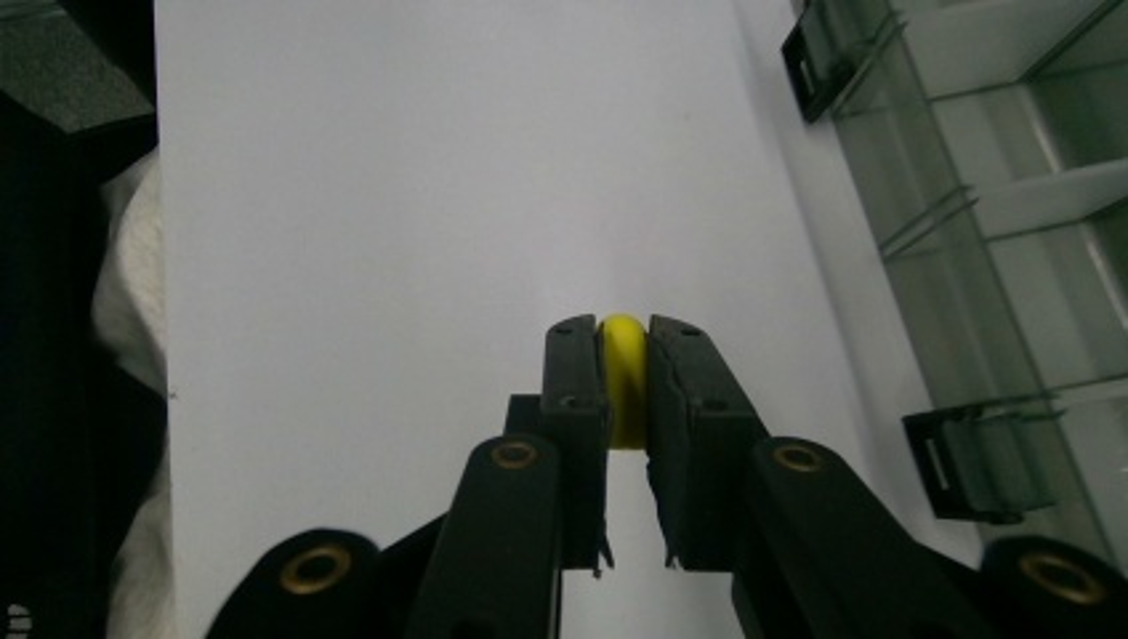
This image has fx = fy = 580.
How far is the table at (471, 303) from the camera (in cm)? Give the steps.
Physical size: about 21.7 cm
Opposite edges: (169, 318), (884, 283)
Size in pixels = sqrt((884 - 169)^2 + (318 - 283)^2) = 716 px
Distance from the camera = focal length * physical size / size in pixels = 580 * 21.7 / 716 = 17.6 cm
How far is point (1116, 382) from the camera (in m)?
0.152
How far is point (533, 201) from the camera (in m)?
0.181
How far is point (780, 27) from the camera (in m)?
0.193
